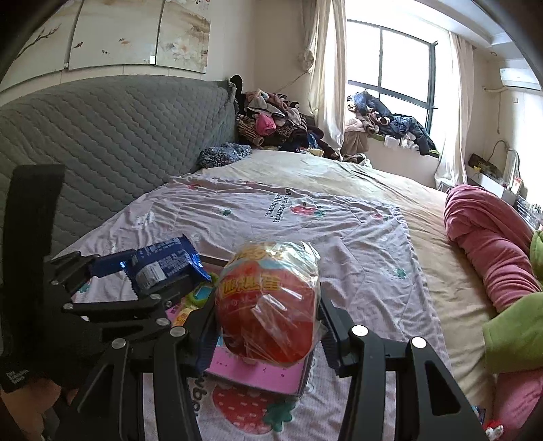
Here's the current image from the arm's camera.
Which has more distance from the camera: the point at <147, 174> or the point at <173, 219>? the point at <147, 174>
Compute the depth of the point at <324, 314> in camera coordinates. 8.6 centimeters
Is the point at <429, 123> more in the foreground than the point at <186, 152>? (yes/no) no
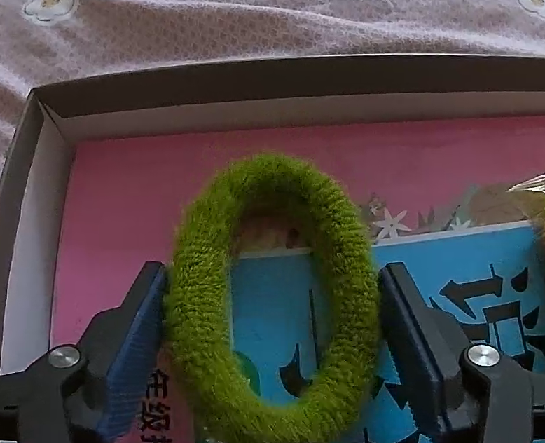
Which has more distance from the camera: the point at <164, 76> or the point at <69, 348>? the point at <164, 76>
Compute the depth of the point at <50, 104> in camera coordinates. 13.8 centimeters
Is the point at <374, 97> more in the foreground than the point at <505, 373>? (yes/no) no
